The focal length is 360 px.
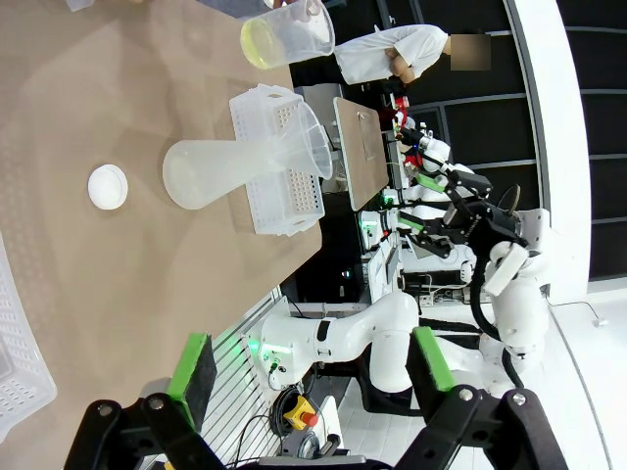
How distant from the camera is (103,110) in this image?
36.3 cm

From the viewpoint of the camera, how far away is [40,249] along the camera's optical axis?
0.932 feet

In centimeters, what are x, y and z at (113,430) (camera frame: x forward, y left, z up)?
(8.4, 6.0, -5.7)

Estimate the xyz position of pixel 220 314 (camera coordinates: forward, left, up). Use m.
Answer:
(0.559, 0.150, -0.120)

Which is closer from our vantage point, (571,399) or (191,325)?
(191,325)

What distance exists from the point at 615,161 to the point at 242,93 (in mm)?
4654

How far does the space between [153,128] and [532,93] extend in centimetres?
438.1

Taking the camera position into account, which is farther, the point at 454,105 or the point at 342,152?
the point at 454,105

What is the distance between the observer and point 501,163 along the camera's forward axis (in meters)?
3.986

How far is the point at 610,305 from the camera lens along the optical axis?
326.4 centimetres

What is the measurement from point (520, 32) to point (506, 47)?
0.340 metres

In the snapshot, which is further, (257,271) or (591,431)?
(591,431)

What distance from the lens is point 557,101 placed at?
321.5 centimetres

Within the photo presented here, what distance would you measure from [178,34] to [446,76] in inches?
171.52

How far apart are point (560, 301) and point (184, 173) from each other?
16.133 feet

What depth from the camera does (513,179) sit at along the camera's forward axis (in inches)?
156.32

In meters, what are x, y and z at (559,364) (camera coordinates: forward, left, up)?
(2.756, -2.439, -1.216)

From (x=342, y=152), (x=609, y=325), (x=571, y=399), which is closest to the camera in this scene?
(x=342, y=152)

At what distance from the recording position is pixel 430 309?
15.306ft

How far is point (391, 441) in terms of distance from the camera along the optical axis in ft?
8.679

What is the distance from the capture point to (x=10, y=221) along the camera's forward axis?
9.87 inches

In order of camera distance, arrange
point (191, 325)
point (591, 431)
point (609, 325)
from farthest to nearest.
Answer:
1. point (609, 325)
2. point (591, 431)
3. point (191, 325)

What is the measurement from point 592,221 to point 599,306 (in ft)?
3.538
